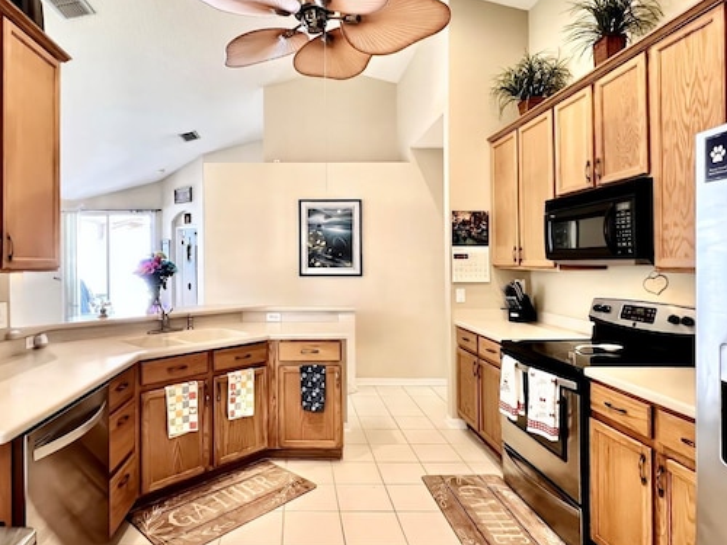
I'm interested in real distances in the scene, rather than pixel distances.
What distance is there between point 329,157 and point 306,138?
0.39 metres

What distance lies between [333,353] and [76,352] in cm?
156

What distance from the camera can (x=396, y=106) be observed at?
6.51m

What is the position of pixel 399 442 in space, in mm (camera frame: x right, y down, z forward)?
(280, 1347, 3902)

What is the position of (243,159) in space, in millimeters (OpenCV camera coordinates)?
(-2175, -2049, 8976)

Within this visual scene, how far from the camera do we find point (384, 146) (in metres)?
6.51

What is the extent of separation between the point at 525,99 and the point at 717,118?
1.88m

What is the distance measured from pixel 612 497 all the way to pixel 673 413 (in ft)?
1.84

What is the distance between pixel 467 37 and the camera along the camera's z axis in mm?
4197

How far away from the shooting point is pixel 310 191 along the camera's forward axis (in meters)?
5.74

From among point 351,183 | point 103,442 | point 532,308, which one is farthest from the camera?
point 351,183

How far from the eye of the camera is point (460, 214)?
4.20 meters

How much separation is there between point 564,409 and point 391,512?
1.14m

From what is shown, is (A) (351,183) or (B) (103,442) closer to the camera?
(B) (103,442)

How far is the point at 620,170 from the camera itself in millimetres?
2596

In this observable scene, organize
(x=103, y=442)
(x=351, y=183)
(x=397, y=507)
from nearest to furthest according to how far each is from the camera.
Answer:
(x=103, y=442) < (x=397, y=507) < (x=351, y=183)

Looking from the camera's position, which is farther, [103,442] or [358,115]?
[358,115]

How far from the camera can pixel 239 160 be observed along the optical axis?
8.94m

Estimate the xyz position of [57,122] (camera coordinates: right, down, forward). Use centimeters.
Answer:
(-151, -74, 245)

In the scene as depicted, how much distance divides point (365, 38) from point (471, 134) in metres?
1.89

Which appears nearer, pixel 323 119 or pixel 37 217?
pixel 37 217

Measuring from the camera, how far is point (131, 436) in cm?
259

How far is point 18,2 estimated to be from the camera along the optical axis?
2.15 metres
